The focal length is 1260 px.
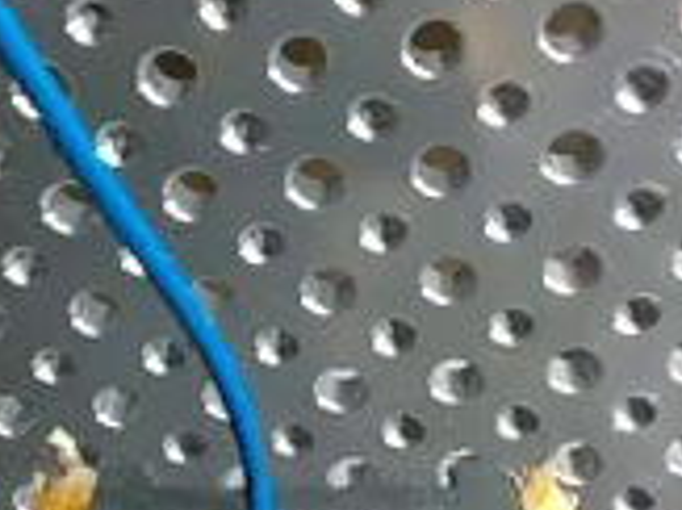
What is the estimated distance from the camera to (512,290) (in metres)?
0.210

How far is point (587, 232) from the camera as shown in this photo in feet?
0.672

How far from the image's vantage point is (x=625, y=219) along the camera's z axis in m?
0.205

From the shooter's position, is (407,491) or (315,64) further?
(315,64)

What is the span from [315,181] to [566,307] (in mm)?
47

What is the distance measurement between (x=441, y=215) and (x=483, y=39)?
29mm

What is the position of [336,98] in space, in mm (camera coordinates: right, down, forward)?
(-1, -24, 195)

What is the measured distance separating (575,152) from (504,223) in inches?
0.62

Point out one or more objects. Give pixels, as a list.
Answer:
- blue cable (60, 140)

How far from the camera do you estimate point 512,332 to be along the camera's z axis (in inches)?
8.53

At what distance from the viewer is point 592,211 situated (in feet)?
0.667

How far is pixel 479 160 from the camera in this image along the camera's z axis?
20.0 cm

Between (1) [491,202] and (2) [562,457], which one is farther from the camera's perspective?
(2) [562,457]

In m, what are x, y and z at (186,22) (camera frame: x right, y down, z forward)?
(-0.023, -0.034, 0.190)

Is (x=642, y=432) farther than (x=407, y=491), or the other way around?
(x=642, y=432)

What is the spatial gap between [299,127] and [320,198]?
14 millimetres

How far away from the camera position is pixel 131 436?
22.7 centimetres

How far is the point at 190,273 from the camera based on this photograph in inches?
8.27
